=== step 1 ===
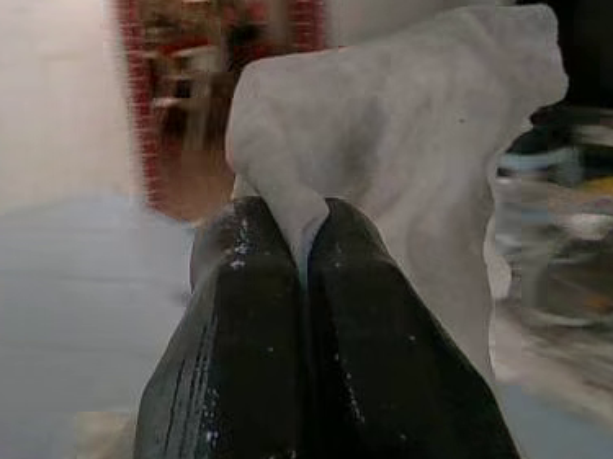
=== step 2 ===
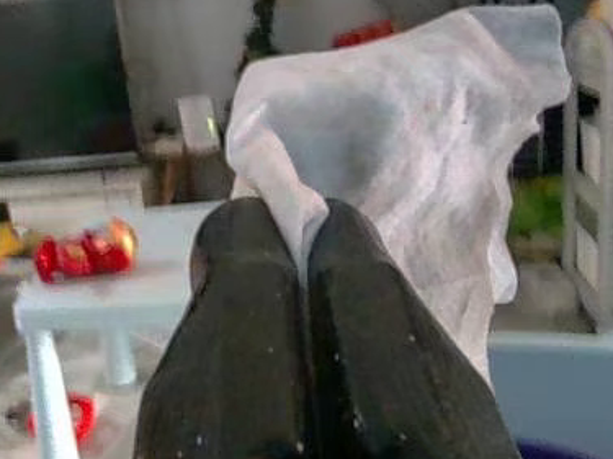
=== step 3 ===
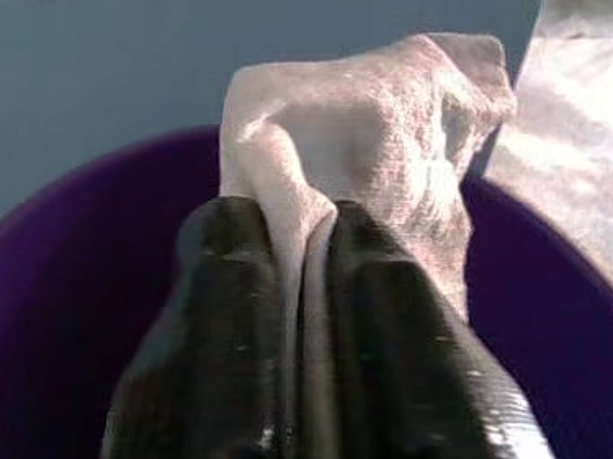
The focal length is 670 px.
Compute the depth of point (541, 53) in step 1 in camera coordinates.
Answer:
around 0.140 m
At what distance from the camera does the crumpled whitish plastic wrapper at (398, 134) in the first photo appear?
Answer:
around 0.121 m
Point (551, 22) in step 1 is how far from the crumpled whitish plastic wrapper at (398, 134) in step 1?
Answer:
around 0.056 m
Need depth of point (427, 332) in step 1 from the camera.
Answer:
around 0.069 m
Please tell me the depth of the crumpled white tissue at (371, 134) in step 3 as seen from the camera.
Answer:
around 0.115 m
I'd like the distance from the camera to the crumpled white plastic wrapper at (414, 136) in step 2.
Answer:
around 0.124 m
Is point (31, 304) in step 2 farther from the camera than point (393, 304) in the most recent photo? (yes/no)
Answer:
yes
